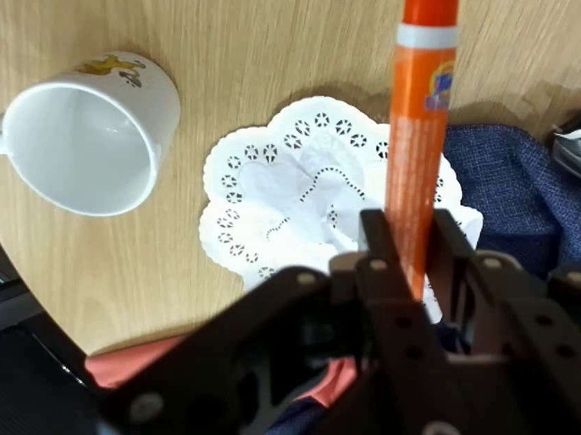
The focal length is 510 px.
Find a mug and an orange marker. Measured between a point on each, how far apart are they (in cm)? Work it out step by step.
Mug: pixel (89, 136), depth ≈ 38.5 cm
Orange marker: pixel (423, 99), depth ≈ 14.7 cm
Difference across the image ≈ 20.0 cm
Depth difference = 38.5 - 14.7 = 23.8 cm
Straight-line distance = √(difference across the image² + depth difference²) = √(20.0² + 23.8²) = 31.1 cm
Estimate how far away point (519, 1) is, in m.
0.33
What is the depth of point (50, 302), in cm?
51.5
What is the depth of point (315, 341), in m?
0.12
